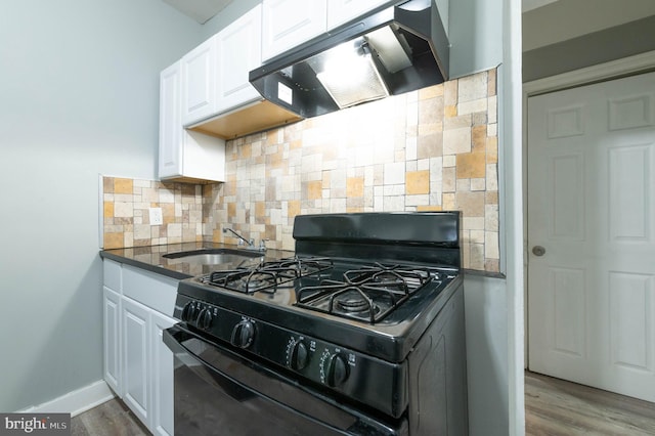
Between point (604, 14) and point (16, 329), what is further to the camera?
point (604, 14)

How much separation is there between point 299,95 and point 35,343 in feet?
6.42

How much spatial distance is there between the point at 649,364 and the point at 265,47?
9.31 ft

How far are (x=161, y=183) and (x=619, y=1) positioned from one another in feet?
10.6

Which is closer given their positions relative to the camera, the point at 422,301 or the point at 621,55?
the point at 422,301

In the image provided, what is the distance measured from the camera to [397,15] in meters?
0.82

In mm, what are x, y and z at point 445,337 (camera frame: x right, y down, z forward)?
(321, 323, 773)

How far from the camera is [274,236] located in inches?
67.7

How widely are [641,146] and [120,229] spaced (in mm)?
3296

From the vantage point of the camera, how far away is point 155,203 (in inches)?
79.2

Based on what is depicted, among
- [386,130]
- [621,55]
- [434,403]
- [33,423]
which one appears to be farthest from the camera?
[621,55]

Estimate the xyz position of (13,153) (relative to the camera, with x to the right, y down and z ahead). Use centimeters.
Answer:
(-165, -34, 150)

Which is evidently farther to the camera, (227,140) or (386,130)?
(227,140)

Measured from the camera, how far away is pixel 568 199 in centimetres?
197

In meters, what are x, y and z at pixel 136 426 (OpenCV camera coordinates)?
(-1.01, 1.11, 1.51)

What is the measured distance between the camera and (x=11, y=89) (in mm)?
1498

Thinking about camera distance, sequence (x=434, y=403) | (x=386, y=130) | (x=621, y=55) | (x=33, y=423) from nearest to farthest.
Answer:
1. (x=434, y=403)
2. (x=386, y=130)
3. (x=33, y=423)
4. (x=621, y=55)

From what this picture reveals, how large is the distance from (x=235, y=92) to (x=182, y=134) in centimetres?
58

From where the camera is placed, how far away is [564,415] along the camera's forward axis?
1645 mm

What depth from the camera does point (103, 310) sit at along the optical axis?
5.78 feet

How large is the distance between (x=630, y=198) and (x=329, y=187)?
1909 mm

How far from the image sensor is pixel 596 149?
6.15 ft

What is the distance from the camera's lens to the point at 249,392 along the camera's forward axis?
27.1 inches
